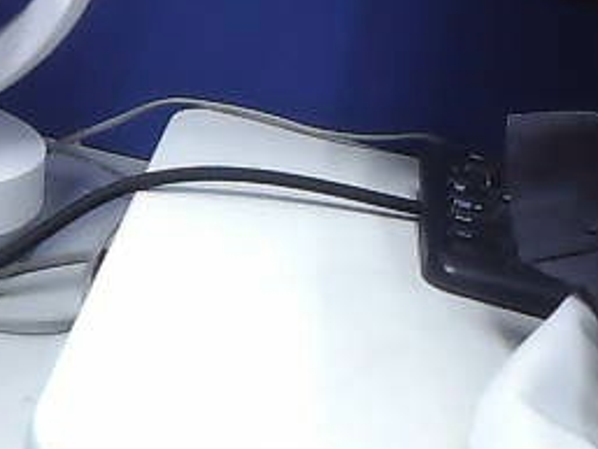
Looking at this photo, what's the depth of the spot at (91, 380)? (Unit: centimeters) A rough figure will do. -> 35
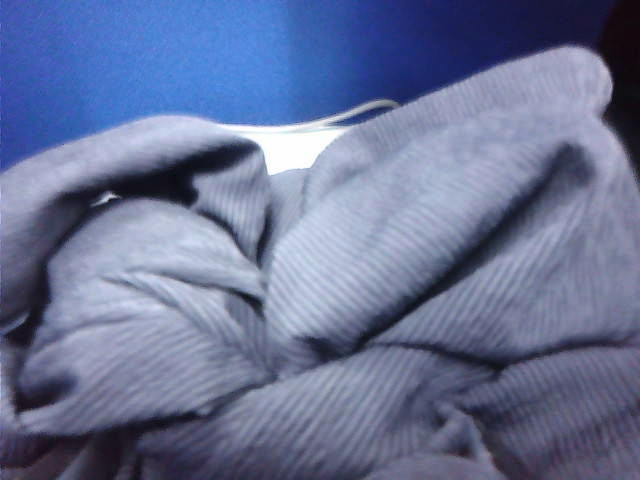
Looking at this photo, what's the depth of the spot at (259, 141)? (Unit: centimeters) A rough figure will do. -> 28
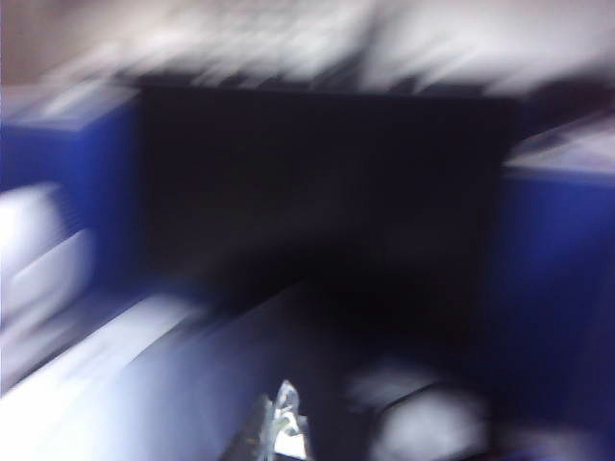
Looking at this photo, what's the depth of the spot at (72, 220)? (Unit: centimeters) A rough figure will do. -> 90
